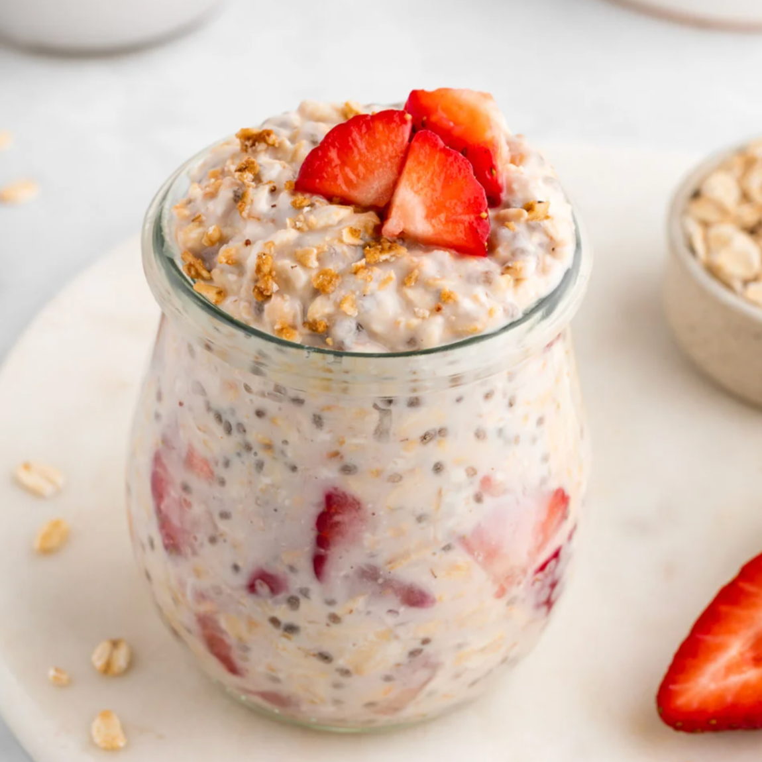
The distance from the clear glass jar rim at (185, 290) to the halved strawberry at (438, 199) is 3.8 centimetres.
In real life, the clear glass jar rim is about 6.3 centimetres long.
From the image, the width of the halved strawberry at (438, 199) is estimated at 1.8 centimetres.
